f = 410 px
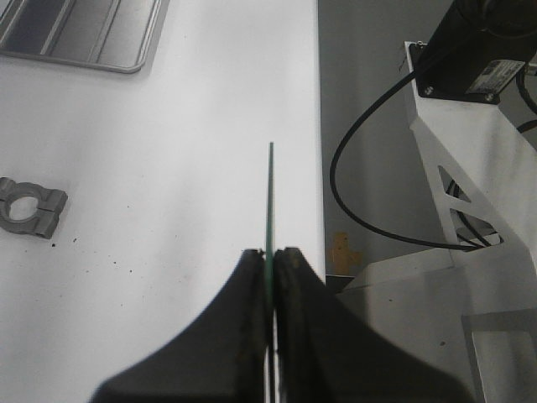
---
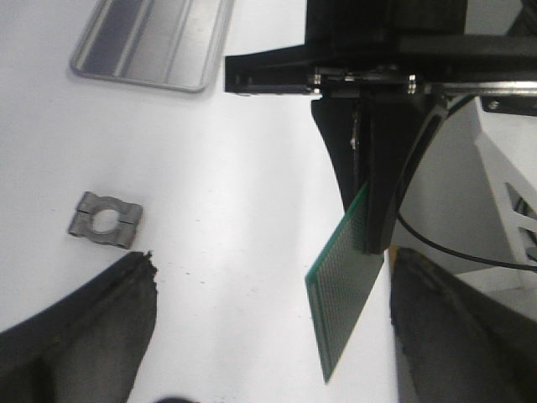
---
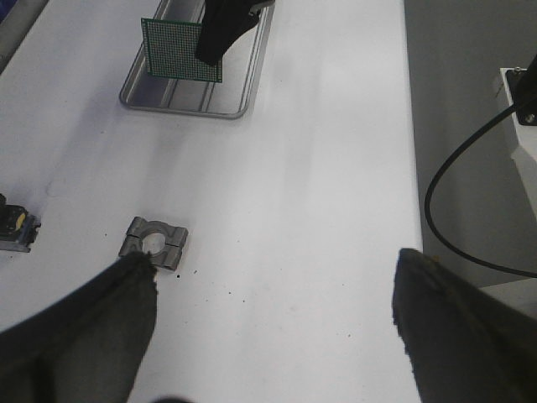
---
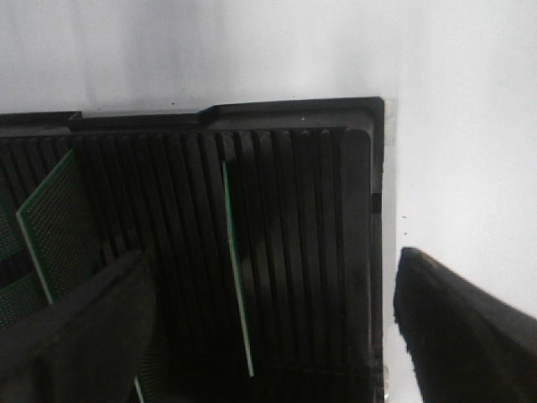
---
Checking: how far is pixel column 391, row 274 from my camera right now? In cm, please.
23.8 centimeters.

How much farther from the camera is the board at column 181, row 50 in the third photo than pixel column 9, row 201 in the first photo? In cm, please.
10.0 centimeters.

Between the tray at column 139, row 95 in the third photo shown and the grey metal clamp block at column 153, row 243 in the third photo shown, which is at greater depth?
The tray.

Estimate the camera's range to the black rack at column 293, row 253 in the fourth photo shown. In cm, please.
21.8 centimeters.

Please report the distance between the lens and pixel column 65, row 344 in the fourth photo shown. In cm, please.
7.3 centimeters.

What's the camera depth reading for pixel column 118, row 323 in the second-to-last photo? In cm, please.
9.0 centimeters.

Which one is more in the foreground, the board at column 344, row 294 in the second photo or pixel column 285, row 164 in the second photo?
The board at column 344, row 294 in the second photo.

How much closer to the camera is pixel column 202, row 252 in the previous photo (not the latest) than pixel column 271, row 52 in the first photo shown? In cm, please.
8.4 centimeters.

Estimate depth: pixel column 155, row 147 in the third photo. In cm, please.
44.2 centimeters.

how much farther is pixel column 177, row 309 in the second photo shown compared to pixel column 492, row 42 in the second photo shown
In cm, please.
17.6 centimeters.

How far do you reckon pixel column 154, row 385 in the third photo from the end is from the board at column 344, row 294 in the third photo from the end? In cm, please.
19.6 centimeters.

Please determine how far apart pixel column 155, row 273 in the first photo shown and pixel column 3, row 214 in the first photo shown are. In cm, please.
12.2 centimeters.

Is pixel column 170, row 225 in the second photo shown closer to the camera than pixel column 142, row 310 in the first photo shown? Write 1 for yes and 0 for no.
0

